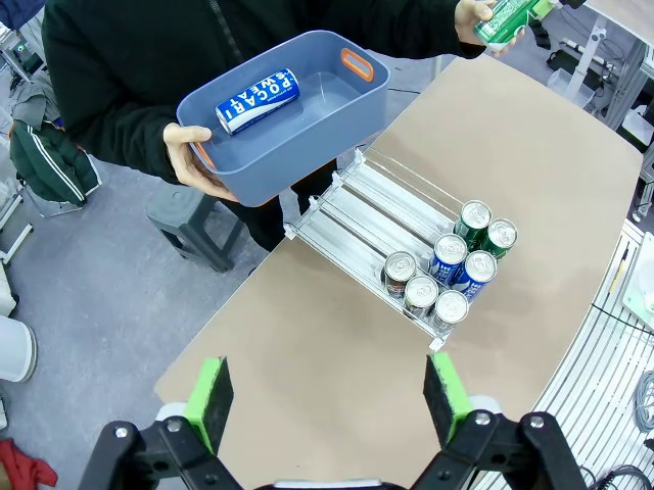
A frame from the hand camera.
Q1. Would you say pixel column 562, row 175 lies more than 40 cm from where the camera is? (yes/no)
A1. yes

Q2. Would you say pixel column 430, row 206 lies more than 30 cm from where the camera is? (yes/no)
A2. yes

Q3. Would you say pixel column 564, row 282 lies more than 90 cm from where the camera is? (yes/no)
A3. no

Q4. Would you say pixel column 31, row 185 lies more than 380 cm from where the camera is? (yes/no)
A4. no

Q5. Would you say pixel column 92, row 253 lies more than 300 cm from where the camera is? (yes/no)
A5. no

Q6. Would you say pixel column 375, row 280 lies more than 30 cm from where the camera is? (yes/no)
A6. yes

